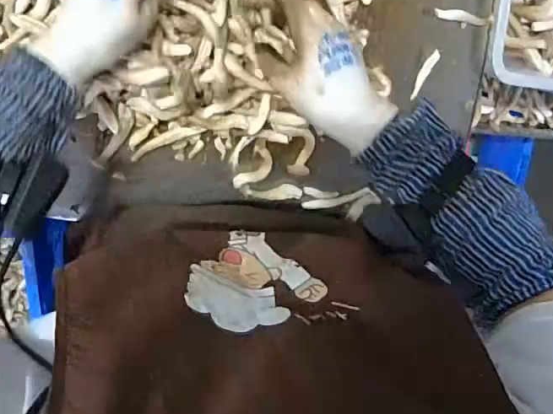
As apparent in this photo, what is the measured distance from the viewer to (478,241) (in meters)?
0.415

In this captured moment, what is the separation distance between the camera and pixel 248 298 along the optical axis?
36.5cm

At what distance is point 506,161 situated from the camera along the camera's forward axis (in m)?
1.397

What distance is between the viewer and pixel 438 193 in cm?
43.6

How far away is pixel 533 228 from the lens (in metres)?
0.410

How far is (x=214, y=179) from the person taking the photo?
0.585 metres

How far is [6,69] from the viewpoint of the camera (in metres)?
0.361

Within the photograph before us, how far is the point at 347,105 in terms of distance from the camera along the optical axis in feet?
1.462

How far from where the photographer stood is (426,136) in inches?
17.27
